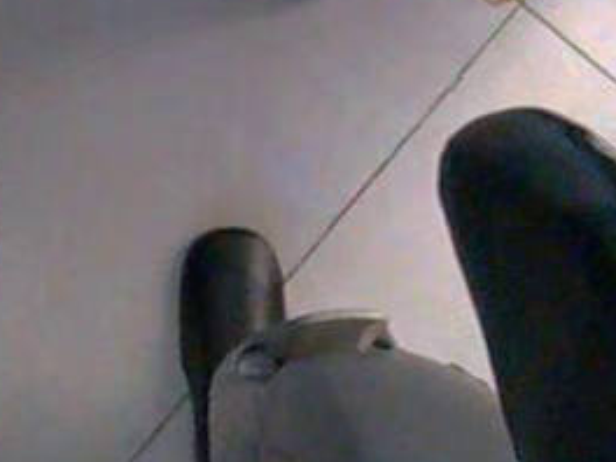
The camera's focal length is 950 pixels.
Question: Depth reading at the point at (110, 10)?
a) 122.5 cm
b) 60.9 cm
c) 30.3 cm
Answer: b)

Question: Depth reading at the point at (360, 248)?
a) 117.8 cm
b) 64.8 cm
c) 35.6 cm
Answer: b)

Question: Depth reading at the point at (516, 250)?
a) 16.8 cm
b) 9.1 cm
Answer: b)

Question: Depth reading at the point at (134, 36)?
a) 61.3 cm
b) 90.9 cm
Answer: a)

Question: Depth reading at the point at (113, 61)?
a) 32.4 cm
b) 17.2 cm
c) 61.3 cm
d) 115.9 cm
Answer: c)

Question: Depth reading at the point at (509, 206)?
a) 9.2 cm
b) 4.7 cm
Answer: a)

